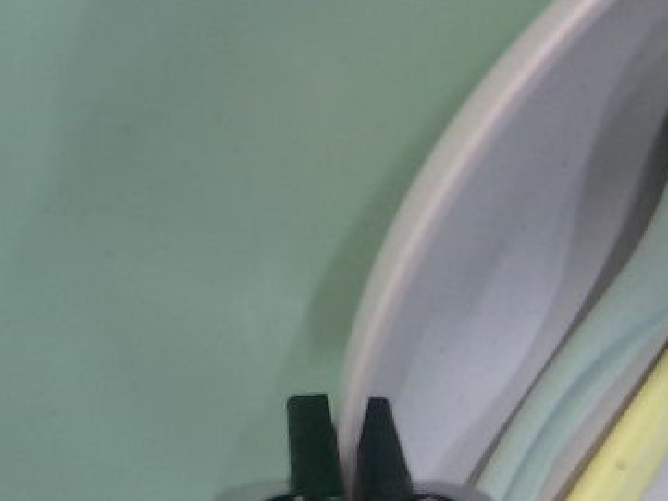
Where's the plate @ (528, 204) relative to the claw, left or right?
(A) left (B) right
B

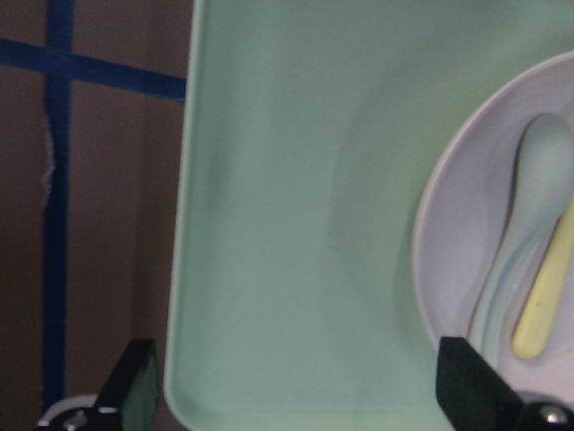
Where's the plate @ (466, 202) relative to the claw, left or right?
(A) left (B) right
B

